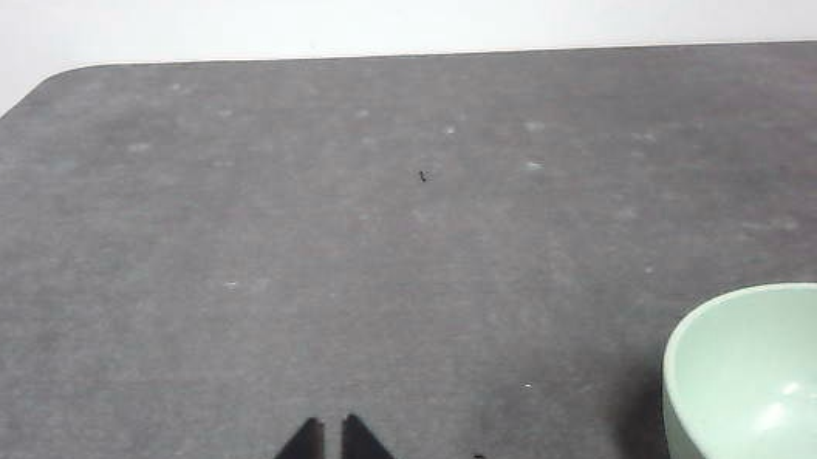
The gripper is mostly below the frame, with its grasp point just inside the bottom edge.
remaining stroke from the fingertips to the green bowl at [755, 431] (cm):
12.4
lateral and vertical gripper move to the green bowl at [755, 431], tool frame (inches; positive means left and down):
-6.3, 3.2
